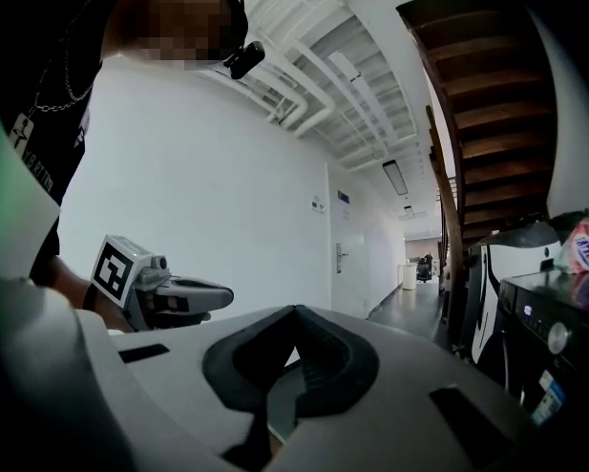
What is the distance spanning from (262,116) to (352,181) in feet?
5.42

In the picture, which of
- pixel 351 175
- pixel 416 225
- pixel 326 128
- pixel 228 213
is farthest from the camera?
pixel 416 225

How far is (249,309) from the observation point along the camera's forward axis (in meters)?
0.85

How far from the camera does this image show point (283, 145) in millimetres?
1241

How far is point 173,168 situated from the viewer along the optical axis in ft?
2.09

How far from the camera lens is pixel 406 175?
236.5cm

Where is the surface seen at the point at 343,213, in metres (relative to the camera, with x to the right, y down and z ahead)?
(0.623, -0.288, 1.778)

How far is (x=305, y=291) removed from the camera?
3.922ft

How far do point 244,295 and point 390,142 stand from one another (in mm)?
2236

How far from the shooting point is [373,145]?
4.970 ft

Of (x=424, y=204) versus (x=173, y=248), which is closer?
(x=173, y=248)

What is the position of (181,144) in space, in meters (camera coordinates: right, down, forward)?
(-0.697, -0.566, 0.668)

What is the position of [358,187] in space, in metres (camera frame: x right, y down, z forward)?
(1.103, -0.834, 2.298)

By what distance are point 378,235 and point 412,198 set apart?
189.8 cm

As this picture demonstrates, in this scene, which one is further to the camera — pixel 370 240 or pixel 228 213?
pixel 370 240

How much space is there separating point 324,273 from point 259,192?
96.4cm

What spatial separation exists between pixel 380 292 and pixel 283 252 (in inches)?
98.24

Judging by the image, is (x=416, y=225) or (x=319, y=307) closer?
(x=319, y=307)

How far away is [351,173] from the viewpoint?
220.2 centimetres

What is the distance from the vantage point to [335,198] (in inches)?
66.83

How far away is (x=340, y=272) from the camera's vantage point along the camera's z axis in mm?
1582

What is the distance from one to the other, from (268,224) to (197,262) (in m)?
0.54

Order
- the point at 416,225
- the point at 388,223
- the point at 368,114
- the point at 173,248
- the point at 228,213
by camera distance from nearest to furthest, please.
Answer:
the point at 173,248 < the point at 228,213 < the point at 368,114 < the point at 388,223 < the point at 416,225
